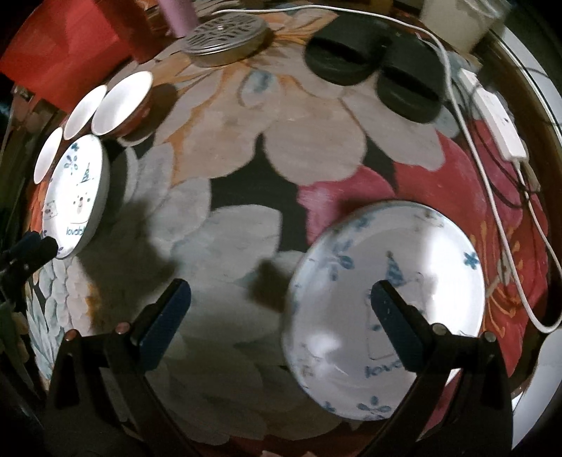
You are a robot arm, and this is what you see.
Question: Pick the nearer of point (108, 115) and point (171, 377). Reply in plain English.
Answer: Pretty sure it's point (171, 377).

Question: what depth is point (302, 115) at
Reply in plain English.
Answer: I'd say 21.8 cm.

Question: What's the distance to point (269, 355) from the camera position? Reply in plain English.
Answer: Depth: 17.3 cm.

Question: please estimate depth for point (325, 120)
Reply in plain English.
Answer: Looks like 21.5 cm.

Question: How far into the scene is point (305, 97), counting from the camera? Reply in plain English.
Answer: 22.4 cm from the camera.

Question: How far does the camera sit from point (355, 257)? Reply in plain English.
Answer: The depth is 15.5 cm.

